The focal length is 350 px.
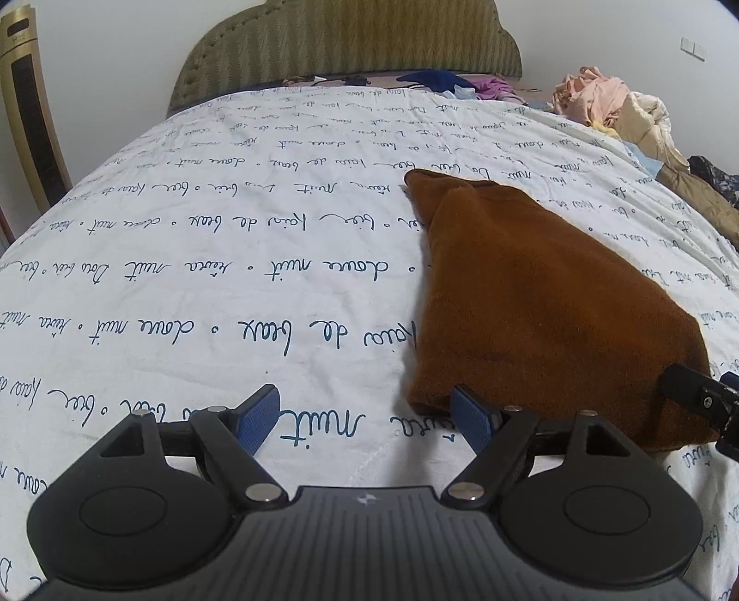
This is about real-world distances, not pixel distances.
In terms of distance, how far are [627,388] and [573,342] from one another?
0.041m

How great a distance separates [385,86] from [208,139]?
849 mm

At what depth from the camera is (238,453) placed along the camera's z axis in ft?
0.236

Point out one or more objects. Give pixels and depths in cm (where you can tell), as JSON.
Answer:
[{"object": "gold-framed stand", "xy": [27, 97]}, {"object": "brown knitted garment", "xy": [546, 301], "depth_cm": 17.7}]

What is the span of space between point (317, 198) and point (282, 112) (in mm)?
323

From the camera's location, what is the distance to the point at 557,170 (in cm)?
43.6

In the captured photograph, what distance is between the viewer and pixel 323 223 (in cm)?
30.5

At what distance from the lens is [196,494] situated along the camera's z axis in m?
0.056

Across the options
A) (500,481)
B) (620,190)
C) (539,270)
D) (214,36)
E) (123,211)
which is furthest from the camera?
(214,36)

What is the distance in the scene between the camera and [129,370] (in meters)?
0.184

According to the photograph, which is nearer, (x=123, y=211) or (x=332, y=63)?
(x=123, y=211)

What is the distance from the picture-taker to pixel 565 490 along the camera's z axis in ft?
0.180

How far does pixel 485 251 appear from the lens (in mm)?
215

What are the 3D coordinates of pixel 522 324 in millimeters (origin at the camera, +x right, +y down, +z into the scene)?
(85, 10, 174)

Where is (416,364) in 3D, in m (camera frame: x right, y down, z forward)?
(0.029, 0.034, 0.200)

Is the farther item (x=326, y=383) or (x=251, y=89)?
(x=251, y=89)

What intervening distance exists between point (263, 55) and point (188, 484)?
1.337 metres

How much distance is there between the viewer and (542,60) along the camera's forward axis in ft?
5.449
